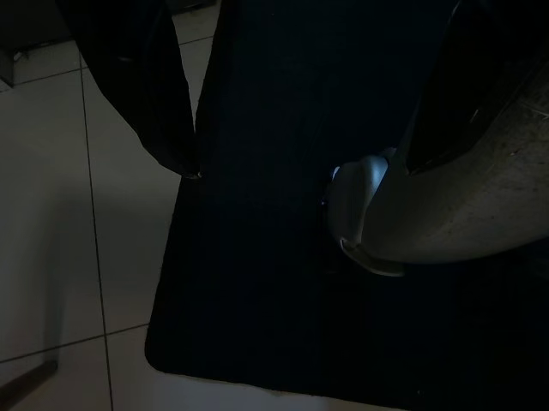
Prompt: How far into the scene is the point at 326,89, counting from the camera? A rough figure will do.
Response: ~62 cm.

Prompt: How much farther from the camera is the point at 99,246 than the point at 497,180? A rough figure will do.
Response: ~52 cm.

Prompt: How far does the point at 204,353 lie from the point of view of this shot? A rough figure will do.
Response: ~57 cm.

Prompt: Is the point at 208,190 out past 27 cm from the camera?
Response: Yes.

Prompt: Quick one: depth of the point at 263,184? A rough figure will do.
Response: ~61 cm.

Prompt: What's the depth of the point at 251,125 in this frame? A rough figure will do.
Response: ~61 cm.

